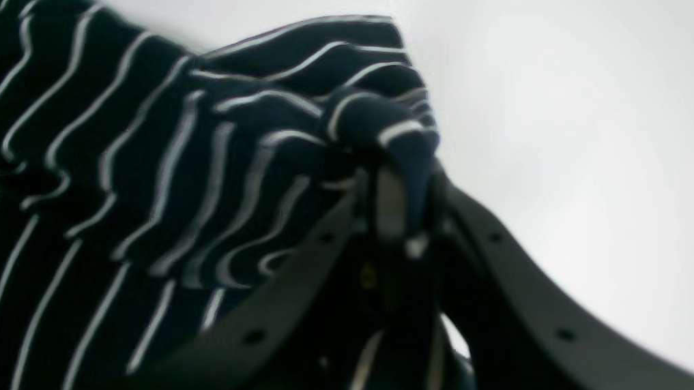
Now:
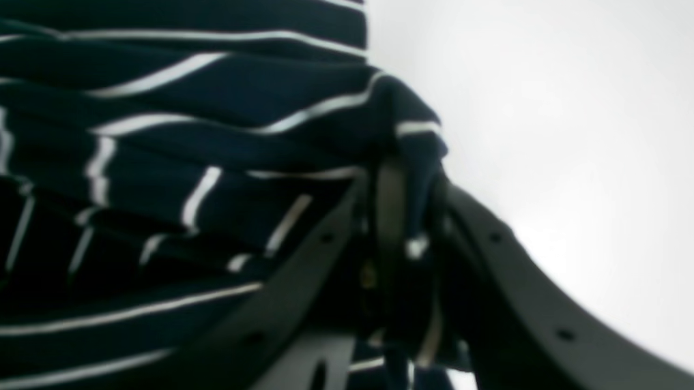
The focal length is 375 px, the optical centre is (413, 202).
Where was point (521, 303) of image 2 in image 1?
on the gripper
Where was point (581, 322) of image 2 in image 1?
on the gripper
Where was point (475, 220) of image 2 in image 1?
on the gripper
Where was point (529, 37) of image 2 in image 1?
[546, 258]
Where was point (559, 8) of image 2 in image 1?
[578, 227]
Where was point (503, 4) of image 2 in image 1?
[523, 225]
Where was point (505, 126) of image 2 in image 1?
hidden
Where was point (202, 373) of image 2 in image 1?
on the gripper
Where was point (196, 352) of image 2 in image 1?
on the gripper
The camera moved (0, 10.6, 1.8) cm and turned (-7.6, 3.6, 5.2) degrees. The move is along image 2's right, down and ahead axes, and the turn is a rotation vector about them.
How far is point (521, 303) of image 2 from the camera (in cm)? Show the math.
Match in image 1: it moves with the camera, so can't triangulate
Estimated depth ≈ 6.5 cm
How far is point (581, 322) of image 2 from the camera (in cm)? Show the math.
Match in image 1: it moves with the camera, so can't triangulate
Estimated depth ≈ 6.1 cm
